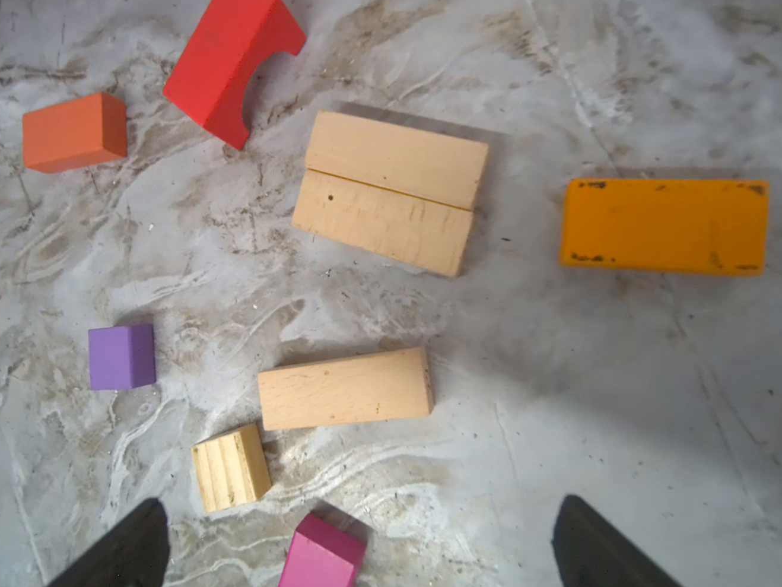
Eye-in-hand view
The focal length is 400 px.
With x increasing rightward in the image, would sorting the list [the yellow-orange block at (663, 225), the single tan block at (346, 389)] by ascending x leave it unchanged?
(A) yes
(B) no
(B) no
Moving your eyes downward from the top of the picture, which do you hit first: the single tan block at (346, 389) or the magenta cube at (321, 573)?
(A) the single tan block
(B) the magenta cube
(A) the single tan block
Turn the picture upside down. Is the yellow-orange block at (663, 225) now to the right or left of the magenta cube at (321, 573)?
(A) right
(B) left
(B) left
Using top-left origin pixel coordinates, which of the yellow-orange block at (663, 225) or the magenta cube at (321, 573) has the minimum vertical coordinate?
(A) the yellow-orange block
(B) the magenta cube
(A) the yellow-orange block
